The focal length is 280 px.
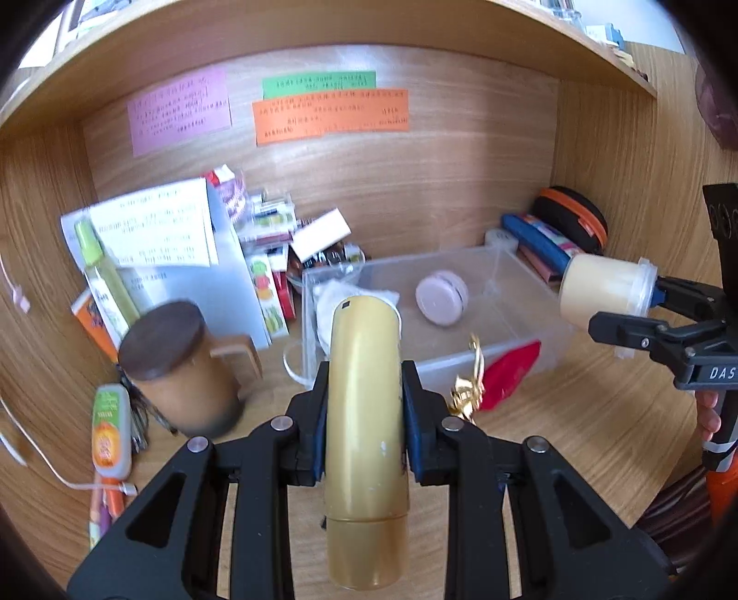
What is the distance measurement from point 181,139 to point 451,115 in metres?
0.381

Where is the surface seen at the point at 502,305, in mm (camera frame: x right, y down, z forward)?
(182, 9, 356)

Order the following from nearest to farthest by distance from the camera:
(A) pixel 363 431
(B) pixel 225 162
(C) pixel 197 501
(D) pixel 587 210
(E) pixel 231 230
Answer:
1. (C) pixel 197 501
2. (A) pixel 363 431
3. (E) pixel 231 230
4. (B) pixel 225 162
5. (D) pixel 587 210

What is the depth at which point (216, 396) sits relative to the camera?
0.680 ft

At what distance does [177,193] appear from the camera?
170mm

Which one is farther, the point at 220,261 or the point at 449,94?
the point at 449,94

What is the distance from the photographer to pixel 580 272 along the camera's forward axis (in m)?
0.145

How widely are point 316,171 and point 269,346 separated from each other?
0.238 meters

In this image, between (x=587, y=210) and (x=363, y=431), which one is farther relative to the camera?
(x=587, y=210)

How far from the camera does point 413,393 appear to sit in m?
0.091

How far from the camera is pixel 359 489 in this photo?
0.065m

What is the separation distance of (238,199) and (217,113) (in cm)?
13.5

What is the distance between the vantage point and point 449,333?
0.330 metres

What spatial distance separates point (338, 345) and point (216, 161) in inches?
13.25

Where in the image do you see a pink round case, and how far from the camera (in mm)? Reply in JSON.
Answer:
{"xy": [442, 297], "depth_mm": 307}

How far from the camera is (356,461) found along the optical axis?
7.0 centimetres

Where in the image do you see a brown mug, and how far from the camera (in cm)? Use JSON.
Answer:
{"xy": [180, 364], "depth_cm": 16.9}

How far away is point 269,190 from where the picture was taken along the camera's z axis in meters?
0.348

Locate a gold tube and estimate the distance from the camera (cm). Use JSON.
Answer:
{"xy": [366, 443], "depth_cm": 7.4}

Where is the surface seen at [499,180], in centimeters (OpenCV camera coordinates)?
(23.2, -21.1, 43.5)
